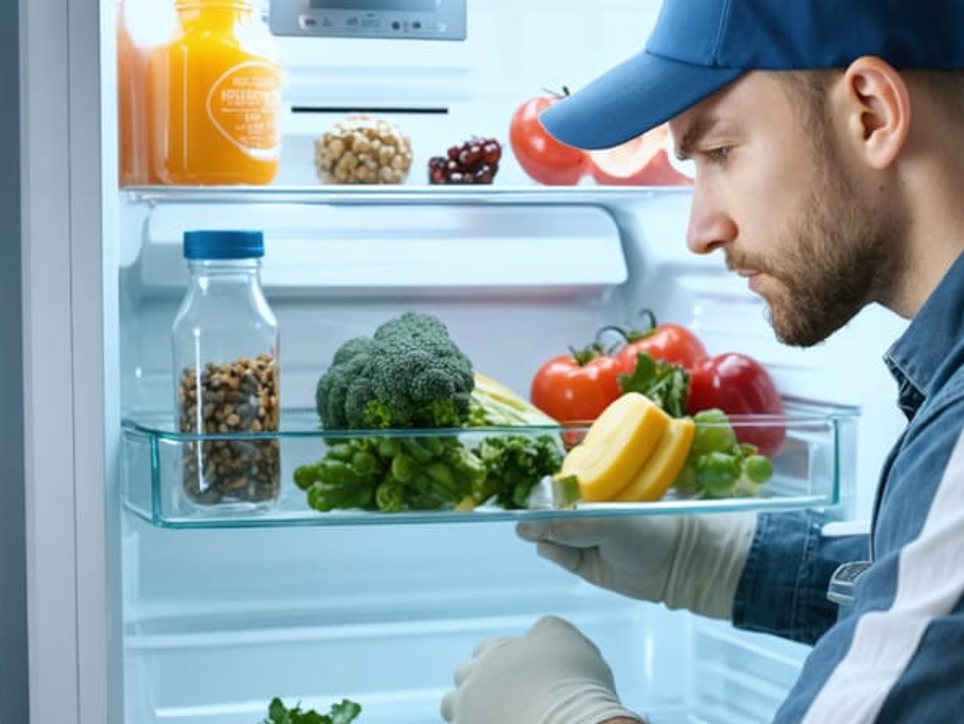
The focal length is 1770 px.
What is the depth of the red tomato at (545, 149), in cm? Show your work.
Edges: (524, 101), (571, 186)
Actual size ≈ 10.5 cm
Size in pixels = √((571 − 524)² + (186 − 101)²) = 97 px
Depth = focal length × actual size / size in pixels = 1770 × 10.5 / 97 = 191.6 cm
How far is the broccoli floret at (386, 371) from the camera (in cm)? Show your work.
Edges: (316, 385), (474, 384)
Actual size ≈ 14.6 cm
Size in pixels = √((474 − 316)² + (385 − 384)²) = 158 px
Depth = focal length × actual size / size in pixels = 1770 × 14.6 / 158 = 163.6 cm
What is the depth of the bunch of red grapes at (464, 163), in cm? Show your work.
Edges: (428, 161), (501, 160)
Actual size ≈ 7.8 cm
Size in pixels = √((501 − 428)² + (161 − 160)²) = 73 px
Depth = focal length × actual size / size in pixels = 1770 × 7.8 / 73 = 189.1 cm
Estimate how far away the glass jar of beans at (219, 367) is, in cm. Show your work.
Edges: (223, 230), (230, 506)
Actual size ≈ 25.7 cm
Size in pixels = √((230 − 223)² + (506 − 230)²) = 276 px
Depth = focal length × actual size / size in pixels = 1770 × 25.7 / 276 = 164.8 cm
